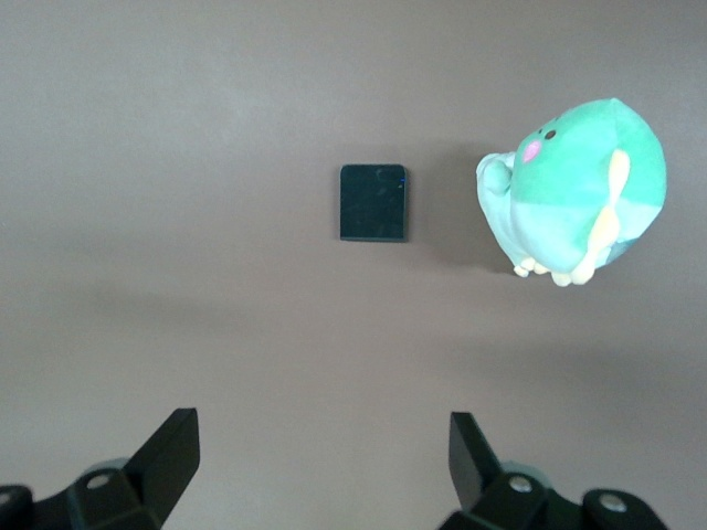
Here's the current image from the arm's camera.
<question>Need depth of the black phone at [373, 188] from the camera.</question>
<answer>470 millimeters.</answer>
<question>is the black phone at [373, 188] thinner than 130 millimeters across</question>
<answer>Yes.</answer>
